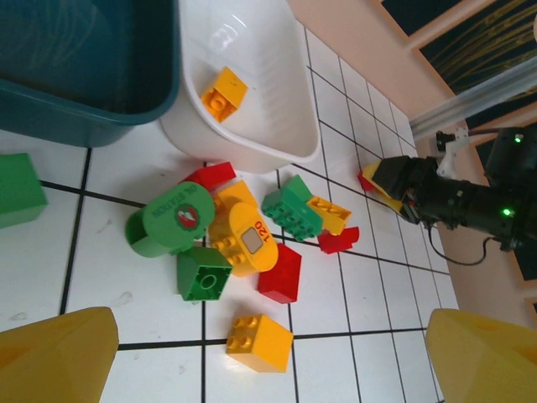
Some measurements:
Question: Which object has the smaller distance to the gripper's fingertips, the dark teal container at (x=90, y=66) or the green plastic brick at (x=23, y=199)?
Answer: the green plastic brick

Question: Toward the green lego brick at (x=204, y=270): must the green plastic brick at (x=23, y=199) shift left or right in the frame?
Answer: right

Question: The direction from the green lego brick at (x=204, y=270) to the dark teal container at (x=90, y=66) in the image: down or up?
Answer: up

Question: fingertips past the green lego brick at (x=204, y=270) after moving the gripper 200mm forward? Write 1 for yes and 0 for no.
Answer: 1

